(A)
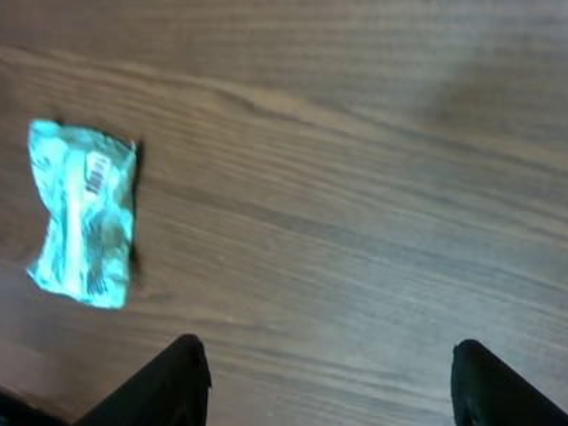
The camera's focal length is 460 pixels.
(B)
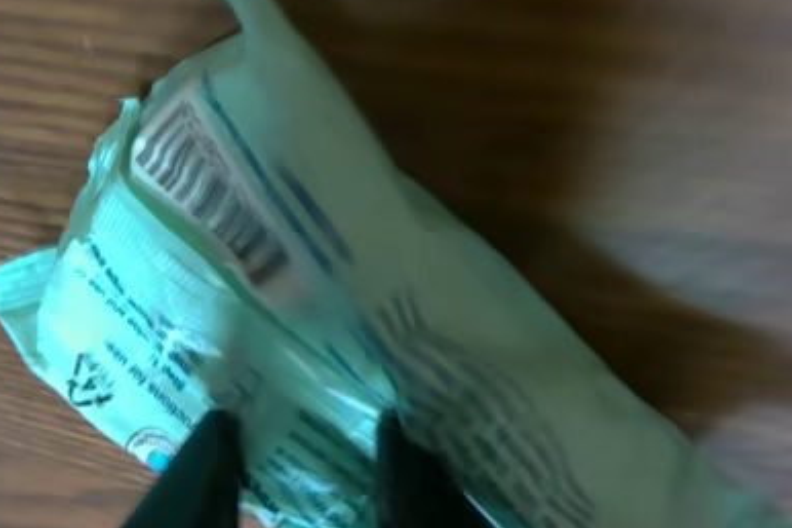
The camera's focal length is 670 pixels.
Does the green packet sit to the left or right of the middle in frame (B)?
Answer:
left
